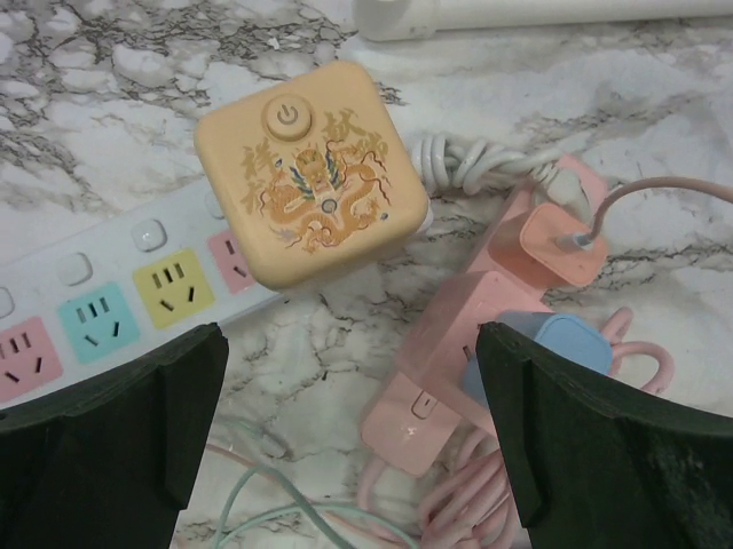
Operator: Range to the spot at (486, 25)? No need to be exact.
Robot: 0.28 m
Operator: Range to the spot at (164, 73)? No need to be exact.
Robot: 0.28 m
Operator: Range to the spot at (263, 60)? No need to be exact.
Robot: 0.28 m
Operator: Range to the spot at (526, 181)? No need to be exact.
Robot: 0.24 m
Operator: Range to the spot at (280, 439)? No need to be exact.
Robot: 0.26 m
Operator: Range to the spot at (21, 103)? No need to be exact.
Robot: 0.27 m
